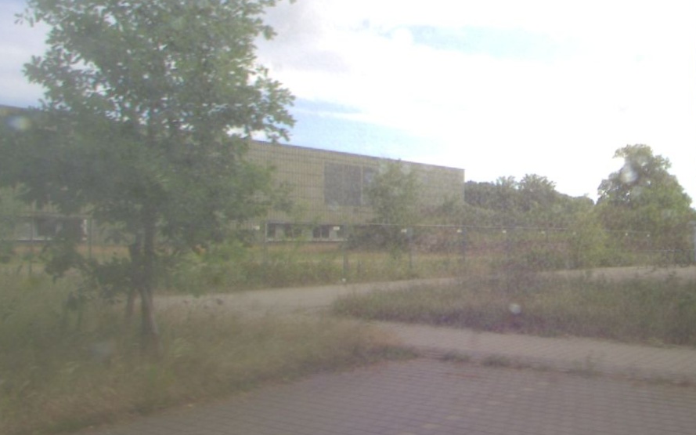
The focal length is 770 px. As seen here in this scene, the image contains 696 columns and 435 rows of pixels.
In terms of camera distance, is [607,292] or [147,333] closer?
[147,333]

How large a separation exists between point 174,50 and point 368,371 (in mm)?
4247

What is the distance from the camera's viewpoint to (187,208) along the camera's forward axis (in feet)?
33.9

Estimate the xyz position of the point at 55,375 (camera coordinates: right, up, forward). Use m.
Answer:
(-2.57, -1.37, 7.49)

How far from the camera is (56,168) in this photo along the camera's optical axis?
860 centimetres

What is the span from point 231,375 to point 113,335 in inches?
72.7

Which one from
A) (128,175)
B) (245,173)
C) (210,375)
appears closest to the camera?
(210,375)

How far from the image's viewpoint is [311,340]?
391 inches

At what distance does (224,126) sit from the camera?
997cm

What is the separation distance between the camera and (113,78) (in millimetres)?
9891

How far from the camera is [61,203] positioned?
32.6 feet

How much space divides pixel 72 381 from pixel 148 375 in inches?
24.4

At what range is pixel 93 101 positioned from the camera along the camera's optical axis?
8.40 m

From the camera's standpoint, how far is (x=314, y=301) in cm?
1753

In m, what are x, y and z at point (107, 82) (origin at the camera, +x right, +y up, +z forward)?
(-2.62, 1.44, 9.25)

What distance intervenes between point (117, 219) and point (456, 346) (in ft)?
14.7

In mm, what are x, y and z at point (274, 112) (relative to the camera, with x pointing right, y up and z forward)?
(-818, 1180, 9367)

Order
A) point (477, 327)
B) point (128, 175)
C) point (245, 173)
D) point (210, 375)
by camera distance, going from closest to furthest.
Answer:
point (210, 375) → point (128, 175) → point (245, 173) → point (477, 327)

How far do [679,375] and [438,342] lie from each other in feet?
11.9

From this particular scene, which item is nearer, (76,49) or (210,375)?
(210,375)

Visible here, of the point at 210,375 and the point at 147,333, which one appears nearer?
the point at 210,375

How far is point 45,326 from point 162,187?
12.2ft

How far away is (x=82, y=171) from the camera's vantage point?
357 inches
